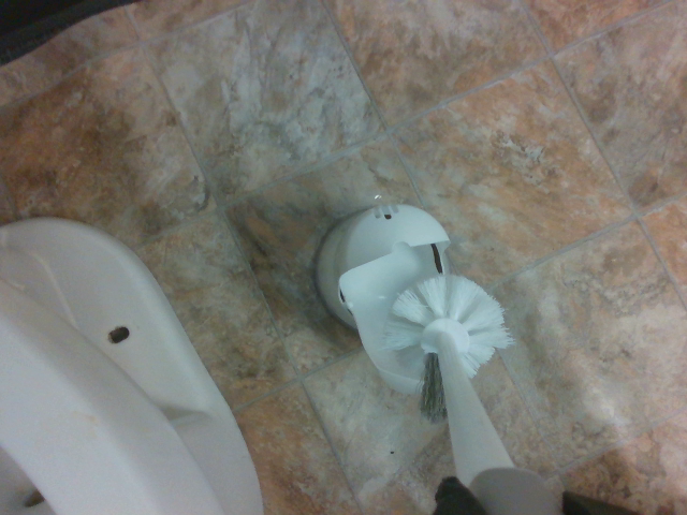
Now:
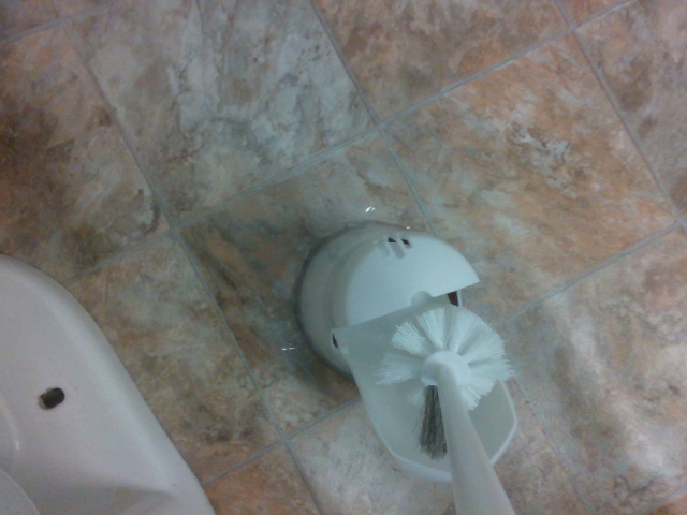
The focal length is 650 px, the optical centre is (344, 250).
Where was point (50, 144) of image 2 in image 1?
[128, 138]
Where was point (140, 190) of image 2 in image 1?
[195, 176]
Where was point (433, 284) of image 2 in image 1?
[411, 237]
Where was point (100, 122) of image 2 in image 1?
[167, 123]
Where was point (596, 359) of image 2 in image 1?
[560, 326]
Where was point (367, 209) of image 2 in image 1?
[375, 197]
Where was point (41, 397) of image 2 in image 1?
[110, 334]
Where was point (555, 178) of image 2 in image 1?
[531, 176]
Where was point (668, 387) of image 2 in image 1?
[621, 351]
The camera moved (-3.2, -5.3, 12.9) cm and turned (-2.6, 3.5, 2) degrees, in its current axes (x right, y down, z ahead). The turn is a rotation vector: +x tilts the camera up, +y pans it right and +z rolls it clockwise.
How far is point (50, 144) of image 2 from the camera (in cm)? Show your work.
In image 1: (128, 138)
Lens distortion: small
Corrected for the turn = (128, 138) rotated by (2.6, -3.5, -2) degrees = (76, 113)
Parallax in y = 113 - 144 = -31 px
Pixels from centre = 113 - 250 = -137 px
Depth = (focal length * move down - pixels from centre * move ahead) / parallax = (650 * (-5.3) - (-137) * 12.9) / (-31) = (-3445 - (-1767.3)) / (-31) = -1677.7 / (-31) = 54.1 cm
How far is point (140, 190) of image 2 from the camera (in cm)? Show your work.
In image 1: (195, 176)
Lens distortion: small
Corrected for the turn = (195, 176) rotated by (2.6, -3.5, -2) degrees = (148, 151)
Parallax in y = 151 - 190 = -39 px
Pixels from centre = 151 - 250 = -99 px
Depth = (focal length * move down - pixels from centre * move ahead) / parallax = (650 * (-5.3) - (-99) * 12.9) / (-39) = (-3445 - (-1277.1)) / (-39) = -2167.9 / (-39) = 55.6 cm
